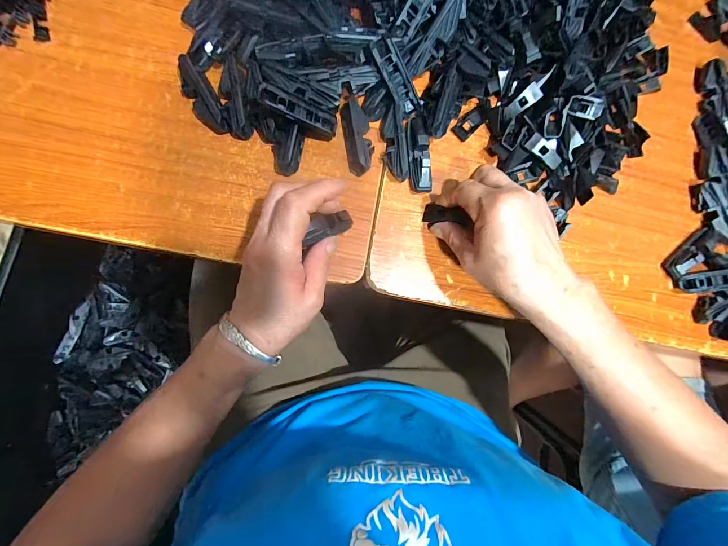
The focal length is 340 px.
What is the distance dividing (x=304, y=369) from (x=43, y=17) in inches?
17.25

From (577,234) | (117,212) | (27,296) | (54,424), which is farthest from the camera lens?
(54,424)

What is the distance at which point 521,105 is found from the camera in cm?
34.6

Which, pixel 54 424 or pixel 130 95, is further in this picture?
pixel 54 424

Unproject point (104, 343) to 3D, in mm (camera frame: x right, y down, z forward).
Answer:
(-504, 136, 652)

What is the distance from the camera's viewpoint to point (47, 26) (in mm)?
311

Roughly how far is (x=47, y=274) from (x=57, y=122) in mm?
462

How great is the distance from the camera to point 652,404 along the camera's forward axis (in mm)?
247

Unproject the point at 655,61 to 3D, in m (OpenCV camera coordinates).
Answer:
(0.336, -0.244, 0.387)

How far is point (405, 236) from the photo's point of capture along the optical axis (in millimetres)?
330

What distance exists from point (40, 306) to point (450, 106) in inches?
30.17

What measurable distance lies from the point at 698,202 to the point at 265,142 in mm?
477

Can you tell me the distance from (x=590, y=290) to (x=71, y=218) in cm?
43.3

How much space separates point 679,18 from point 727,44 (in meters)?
0.07

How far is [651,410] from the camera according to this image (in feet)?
0.81

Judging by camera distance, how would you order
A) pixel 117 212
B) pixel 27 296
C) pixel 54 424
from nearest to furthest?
pixel 117 212 < pixel 27 296 < pixel 54 424

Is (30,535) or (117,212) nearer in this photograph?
(30,535)

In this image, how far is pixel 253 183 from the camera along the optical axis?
1.041ft

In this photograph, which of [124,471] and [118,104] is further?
[118,104]

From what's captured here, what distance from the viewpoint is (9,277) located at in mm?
552

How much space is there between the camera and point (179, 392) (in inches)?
9.58

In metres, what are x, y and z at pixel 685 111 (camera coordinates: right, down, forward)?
(0.383, -0.192, 0.400)

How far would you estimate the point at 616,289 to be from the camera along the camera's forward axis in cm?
35.7
